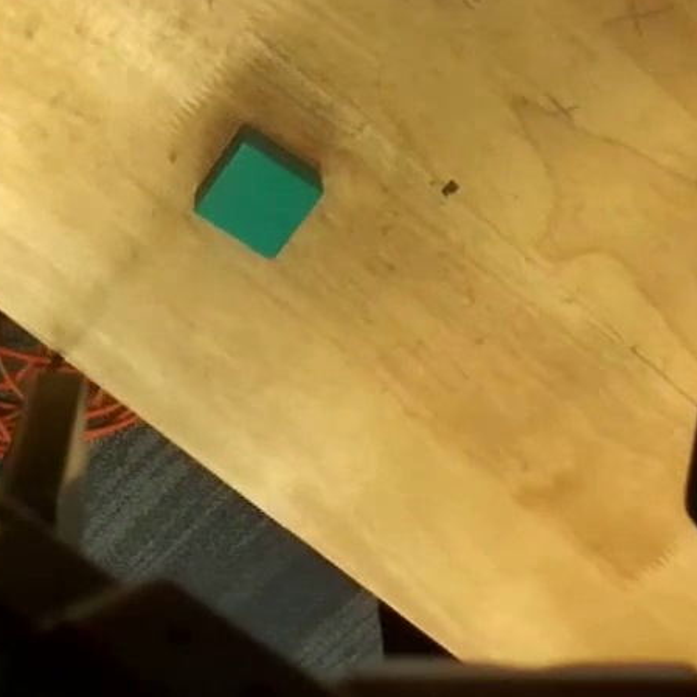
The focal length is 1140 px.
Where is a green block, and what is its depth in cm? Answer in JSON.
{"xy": [256, 197], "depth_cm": 39.5}
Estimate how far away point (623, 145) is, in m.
0.41
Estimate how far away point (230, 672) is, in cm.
8.7
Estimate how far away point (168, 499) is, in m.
1.47
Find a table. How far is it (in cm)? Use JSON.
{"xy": [672, 211], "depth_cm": 41.5}
